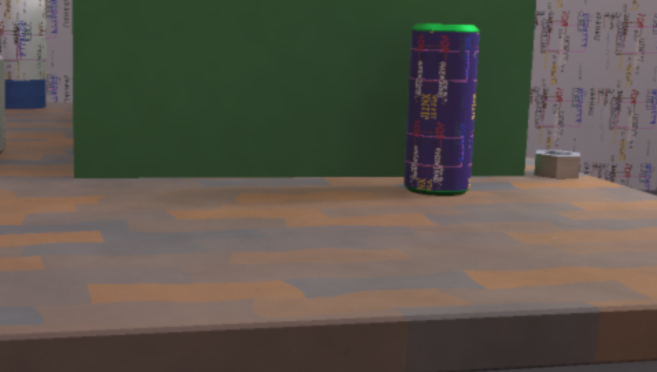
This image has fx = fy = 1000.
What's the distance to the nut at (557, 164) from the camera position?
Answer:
91.1 centimetres
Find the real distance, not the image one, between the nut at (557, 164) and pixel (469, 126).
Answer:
14.5 centimetres
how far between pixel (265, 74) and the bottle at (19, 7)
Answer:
61.5 centimetres
